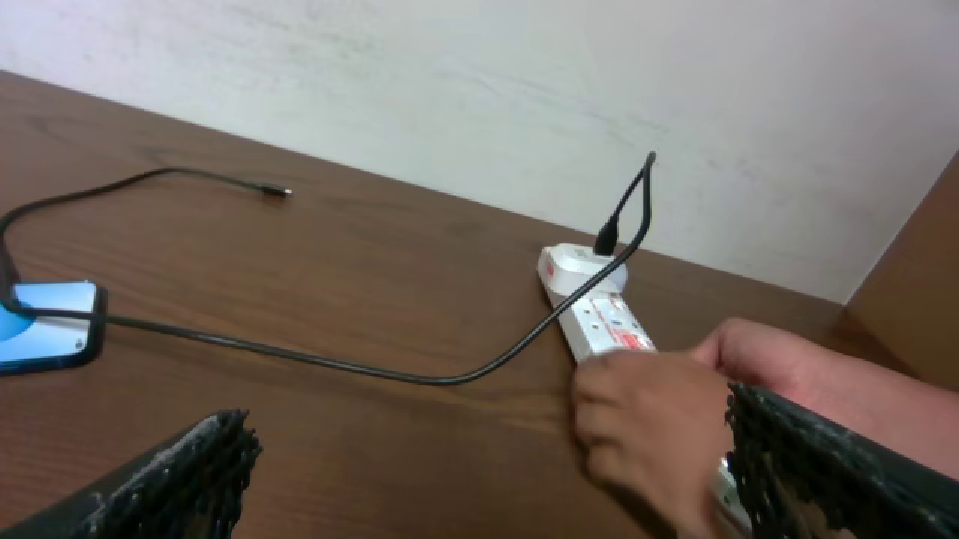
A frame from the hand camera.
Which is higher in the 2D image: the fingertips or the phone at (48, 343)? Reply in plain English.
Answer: The phone at (48, 343) is higher in the 2D image.
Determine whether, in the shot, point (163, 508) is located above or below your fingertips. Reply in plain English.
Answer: In the shot, point (163, 508) is below the fingertips.
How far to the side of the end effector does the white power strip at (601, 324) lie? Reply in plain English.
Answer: The left/right displacement of the white power strip at (601, 324) relative to the tool tip is 9.7 centimetres right.
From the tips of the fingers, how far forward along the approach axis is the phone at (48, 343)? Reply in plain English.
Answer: Measured along the approach axis, the fingertips are short of the phone at (48, 343) by 15.0 centimetres.
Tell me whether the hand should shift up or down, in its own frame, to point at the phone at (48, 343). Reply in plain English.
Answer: In gripper coordinates, pointing straight at the phone at (48, 343) requires the gripper to move down.
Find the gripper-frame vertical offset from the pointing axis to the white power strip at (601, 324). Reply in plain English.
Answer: The TCP, moving up or down in gripper coordinates to center on the white power strip at (601, 324), needs to go 12.7 centimetres down.
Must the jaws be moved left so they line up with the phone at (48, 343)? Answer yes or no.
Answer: yes
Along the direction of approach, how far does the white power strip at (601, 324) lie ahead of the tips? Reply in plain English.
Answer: Counting only the direction the gripper points, the white power strip at (601, 324) is ahead of the jaw tips by 25.7 centimetres.
